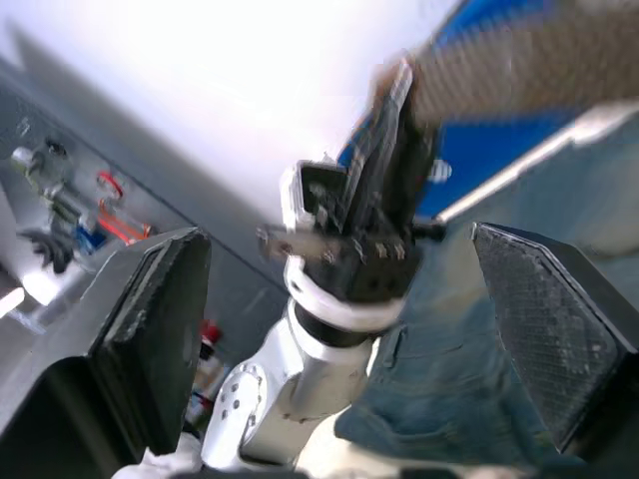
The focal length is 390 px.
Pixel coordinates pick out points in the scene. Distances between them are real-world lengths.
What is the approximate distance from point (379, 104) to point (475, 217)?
1.350 ft

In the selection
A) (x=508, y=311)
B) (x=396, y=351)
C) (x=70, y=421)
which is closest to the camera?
(x=70, y=421)

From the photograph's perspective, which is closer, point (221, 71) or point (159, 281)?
point (159, 281)

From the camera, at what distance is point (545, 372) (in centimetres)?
7.3

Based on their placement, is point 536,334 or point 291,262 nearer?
point 536,334

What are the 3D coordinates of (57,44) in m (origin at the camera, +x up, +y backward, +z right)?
(0.460, -0.921, -0.631)

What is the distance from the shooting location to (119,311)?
6.1 cm

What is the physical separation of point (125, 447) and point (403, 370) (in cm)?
40.6

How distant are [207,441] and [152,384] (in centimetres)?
20.6

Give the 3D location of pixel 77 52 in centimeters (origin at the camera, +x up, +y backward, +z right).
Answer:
(43.9, -91.7, -58.0)

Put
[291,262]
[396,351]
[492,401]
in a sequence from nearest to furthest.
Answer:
1. [291,262]
2. [492,401]
3. [396,351]

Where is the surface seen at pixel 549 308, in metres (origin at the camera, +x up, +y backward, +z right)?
(-0.013, -0.070, 0.042)

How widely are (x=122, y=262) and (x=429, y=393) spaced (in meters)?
0.360

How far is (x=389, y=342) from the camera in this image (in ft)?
1.654

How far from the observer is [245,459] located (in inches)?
8.52

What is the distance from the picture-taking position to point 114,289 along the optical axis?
0.065 meters

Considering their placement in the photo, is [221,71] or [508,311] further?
[221,71]

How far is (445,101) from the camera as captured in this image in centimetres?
13.6

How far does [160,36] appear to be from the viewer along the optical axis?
2.744 feet

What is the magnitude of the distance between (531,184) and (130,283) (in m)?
0.473

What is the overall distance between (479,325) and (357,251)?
257 millimetres

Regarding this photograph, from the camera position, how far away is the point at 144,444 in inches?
2.63

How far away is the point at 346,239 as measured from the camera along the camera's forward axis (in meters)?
0.171
